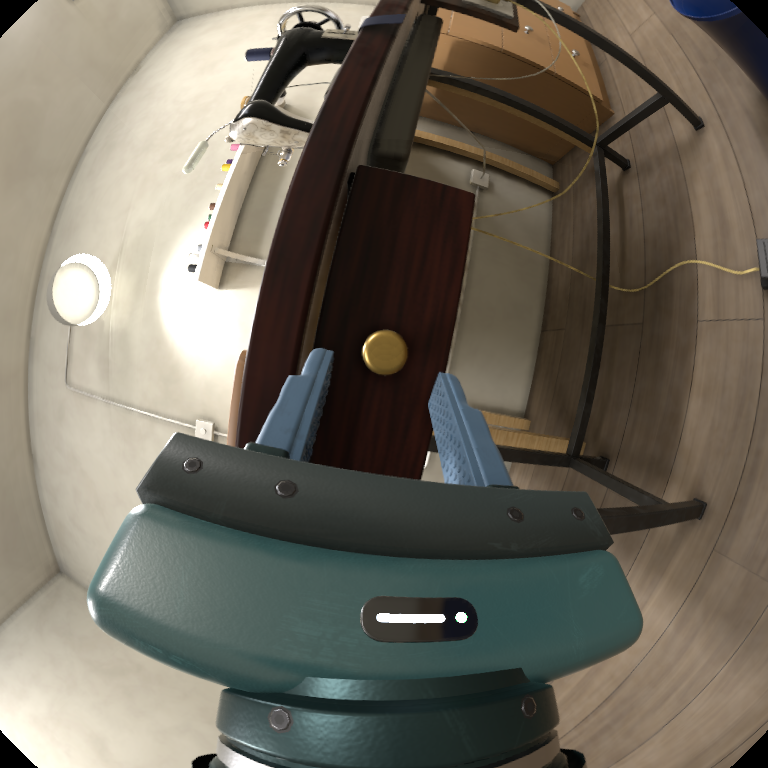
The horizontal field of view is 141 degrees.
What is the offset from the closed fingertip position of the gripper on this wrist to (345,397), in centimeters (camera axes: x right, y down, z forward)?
(-2.4, 1.1, 4.3)

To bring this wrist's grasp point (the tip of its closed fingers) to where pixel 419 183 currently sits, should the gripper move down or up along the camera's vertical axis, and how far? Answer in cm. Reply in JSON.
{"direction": "up", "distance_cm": 13.7}

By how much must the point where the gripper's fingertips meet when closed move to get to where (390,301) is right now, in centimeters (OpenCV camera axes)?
(0.5, -5.0, 3.9)

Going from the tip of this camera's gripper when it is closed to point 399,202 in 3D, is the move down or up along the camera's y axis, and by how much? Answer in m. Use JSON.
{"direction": "up", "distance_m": 0.120}

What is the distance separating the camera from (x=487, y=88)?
1.736 ft

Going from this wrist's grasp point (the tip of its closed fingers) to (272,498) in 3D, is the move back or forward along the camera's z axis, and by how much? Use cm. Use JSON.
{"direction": "back", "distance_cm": 9.9}

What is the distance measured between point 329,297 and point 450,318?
0.258 ft

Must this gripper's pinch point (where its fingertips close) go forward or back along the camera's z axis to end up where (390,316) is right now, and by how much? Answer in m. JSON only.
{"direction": "forward", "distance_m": 0.040}

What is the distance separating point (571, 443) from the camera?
0.656 meters

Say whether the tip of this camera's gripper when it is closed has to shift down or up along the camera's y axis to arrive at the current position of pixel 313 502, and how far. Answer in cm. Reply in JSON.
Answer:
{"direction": "down", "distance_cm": 2.5}

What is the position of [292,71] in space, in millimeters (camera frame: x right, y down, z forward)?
(-150, -514, 311)

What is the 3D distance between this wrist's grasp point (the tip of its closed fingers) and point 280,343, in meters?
0.064

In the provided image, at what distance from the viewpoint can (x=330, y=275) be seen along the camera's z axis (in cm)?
18.7

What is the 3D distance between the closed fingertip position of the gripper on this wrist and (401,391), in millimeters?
48

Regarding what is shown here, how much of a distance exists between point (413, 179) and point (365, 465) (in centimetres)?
20.0

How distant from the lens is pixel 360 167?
0.180 meters

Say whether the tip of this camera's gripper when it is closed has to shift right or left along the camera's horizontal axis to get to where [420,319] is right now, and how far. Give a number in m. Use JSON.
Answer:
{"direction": "right", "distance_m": 0.024}

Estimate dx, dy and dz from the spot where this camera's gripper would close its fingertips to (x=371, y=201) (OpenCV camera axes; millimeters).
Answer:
(-8, -119, 31)

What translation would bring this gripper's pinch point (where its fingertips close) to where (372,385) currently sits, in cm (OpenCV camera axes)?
(-0.7, 0.4, 4.4)

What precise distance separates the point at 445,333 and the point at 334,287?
0.252 feet
